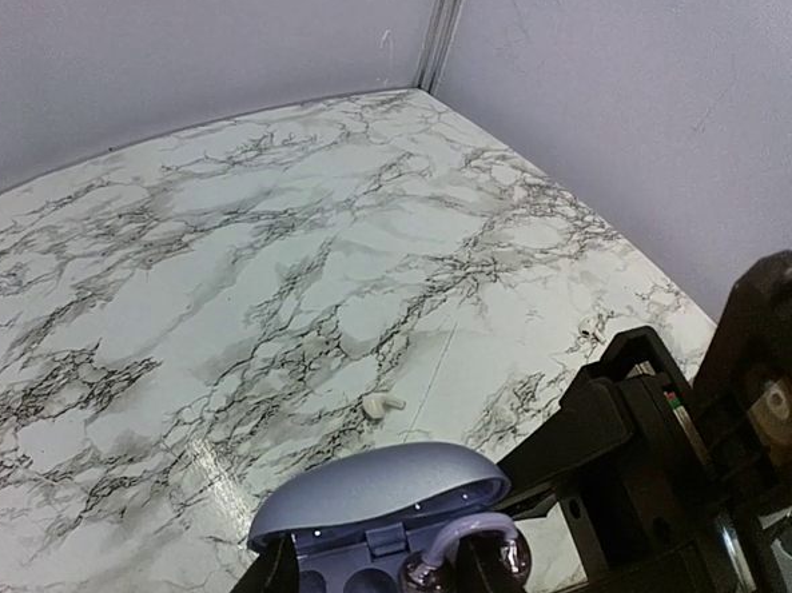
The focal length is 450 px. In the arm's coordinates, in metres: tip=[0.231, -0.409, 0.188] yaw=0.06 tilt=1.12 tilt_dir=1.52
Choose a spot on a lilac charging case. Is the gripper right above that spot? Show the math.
Lilac charging case: pixel (371, 508)
Going straight down, the gripper lands at: (368, 565)
Offset right in the picture ≈ -0.003 m
Offset up in the picture ≈ 0.009 m
Picture right, in the arm's axes = (cos(yaw), sin(yaw)) = (cos(0.06), sin(0.06)) = (0.998, 0.060)
Picture up, in the arm's axes = (-sin(yaw), cos(yaw)) = (-0.060, 0.998)
Move = offset right · picture right + offset up · picture up = -0.003 · (0.998, 0.060) + 0.009 · (-0.060, 0.998) = (-0.004, 0.009) m
Target = tip + move = (0.231, -0.409) + (-0.004, 0.009) = (0.227, -0.400) m
Distance to move = √((-0.004)² + 0.009²) = 0.010 m
Lined up (within 0.02 m)? 0.010 < 0.02, so yes
